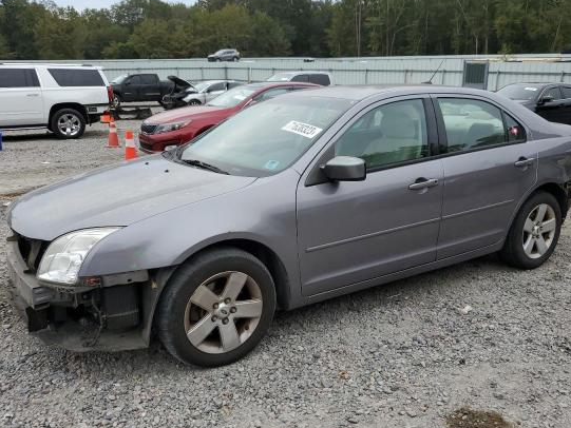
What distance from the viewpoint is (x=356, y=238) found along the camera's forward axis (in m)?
3.70

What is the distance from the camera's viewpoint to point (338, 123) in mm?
3739

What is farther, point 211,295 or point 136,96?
point 136,96

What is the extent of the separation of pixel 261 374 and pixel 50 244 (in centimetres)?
142

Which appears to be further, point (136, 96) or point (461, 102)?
point (136, 96)

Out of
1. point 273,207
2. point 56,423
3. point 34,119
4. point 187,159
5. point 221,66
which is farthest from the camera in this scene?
point 221,66

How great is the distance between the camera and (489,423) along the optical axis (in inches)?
111

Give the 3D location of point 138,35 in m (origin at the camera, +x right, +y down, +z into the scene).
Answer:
(-20.12, -24.56, 76.67)

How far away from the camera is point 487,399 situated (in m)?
3.03

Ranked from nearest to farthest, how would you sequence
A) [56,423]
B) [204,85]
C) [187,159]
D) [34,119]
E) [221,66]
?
[56,423] → [187,159] → [34,119] → [204,85] → [221,66]

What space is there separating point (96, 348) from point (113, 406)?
12.7 inches

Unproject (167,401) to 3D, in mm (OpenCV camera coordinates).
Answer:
(-645, 1024, 3026)

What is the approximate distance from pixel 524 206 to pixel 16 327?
4.08m

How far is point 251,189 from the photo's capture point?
3.37 m

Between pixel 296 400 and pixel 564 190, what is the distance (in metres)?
3.36

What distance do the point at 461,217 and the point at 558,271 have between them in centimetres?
137

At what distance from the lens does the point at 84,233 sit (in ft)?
9.94

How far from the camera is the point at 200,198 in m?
3.26

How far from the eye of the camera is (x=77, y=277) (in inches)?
114

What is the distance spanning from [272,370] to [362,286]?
36.9 inches

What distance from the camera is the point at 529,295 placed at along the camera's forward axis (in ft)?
14.4

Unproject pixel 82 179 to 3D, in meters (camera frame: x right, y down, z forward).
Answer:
(-1.45, -0.24, 3.99)

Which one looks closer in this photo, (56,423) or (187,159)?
(56,423)
